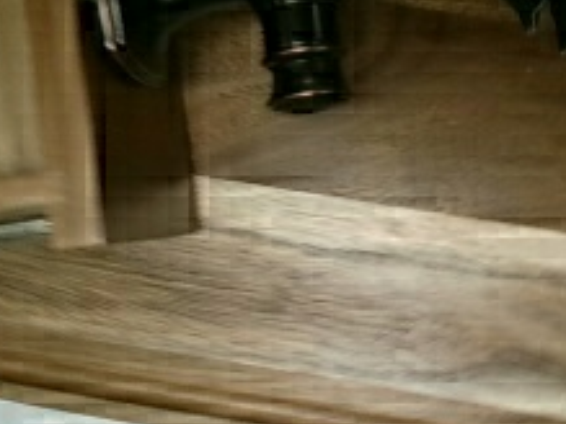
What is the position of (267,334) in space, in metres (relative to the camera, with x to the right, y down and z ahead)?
(-0.005, 0.045, 0.298)

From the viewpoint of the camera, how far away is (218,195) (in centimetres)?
30.0

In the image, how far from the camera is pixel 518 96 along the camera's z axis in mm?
286

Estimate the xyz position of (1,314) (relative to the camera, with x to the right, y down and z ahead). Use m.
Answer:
(-0.101, 0.036, 0.310)

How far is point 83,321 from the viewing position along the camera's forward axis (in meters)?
0.31

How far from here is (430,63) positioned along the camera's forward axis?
29.0 centimetres

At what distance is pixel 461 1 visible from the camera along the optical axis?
289mm

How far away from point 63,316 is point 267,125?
0.10 m

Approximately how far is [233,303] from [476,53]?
129 mm

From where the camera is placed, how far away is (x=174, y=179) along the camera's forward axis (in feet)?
0.90

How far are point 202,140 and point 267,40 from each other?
0.255 ft

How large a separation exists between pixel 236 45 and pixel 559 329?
0.16m

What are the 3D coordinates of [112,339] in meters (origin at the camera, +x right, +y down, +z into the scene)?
(-0.061, 0.046, 0.305)

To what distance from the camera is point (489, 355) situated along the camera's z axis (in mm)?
288

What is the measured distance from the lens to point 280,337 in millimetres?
298

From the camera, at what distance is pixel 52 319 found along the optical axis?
12.12 inches

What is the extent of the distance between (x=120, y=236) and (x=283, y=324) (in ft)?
0.33

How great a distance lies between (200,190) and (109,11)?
0.10 meters
